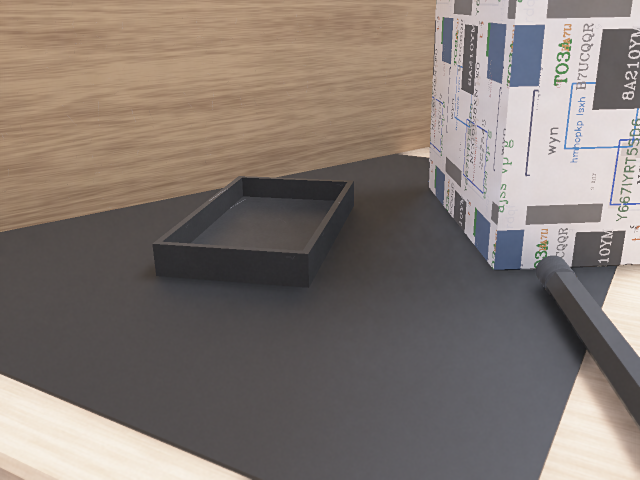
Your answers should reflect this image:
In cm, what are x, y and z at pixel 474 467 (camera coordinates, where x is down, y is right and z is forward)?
(4.8, 3.2, 13.4)

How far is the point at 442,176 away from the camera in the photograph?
11.72 inches

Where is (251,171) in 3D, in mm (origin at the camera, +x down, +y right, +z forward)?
(-37, -37, 344)

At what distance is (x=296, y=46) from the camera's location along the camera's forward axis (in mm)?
338

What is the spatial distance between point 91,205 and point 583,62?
216mm

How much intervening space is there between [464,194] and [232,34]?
14.2 centimetres

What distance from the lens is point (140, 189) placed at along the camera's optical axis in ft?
1.015

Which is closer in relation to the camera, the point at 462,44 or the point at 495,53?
the point at 495,53

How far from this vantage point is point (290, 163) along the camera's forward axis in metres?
0.357

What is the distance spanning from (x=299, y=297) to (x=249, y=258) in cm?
2.3

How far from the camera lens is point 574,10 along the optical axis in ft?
0.649

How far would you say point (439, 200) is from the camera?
1.002 feet

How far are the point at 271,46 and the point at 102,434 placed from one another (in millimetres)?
234

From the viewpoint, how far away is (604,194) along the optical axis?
0.722 feet

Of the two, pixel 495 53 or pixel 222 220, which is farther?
pixel 222 220

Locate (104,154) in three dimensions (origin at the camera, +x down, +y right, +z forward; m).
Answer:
(-0.039, -0.099, 0.294)

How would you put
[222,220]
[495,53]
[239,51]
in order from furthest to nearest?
[239,51], [222,220], [495,53]

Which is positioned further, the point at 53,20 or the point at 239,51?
the point at 239,51

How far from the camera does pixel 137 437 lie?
5.78 inches

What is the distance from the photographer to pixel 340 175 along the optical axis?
1.165ft

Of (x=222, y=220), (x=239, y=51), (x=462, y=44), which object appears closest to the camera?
(x=462, y=44)

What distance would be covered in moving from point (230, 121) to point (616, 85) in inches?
7.35

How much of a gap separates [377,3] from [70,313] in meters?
0.250
